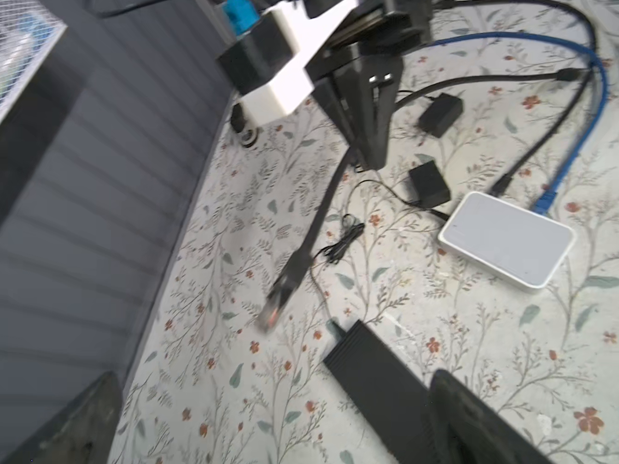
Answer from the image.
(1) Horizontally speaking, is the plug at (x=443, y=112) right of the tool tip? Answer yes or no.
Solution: Yes
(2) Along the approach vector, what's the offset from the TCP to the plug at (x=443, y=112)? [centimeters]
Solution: 37 cm
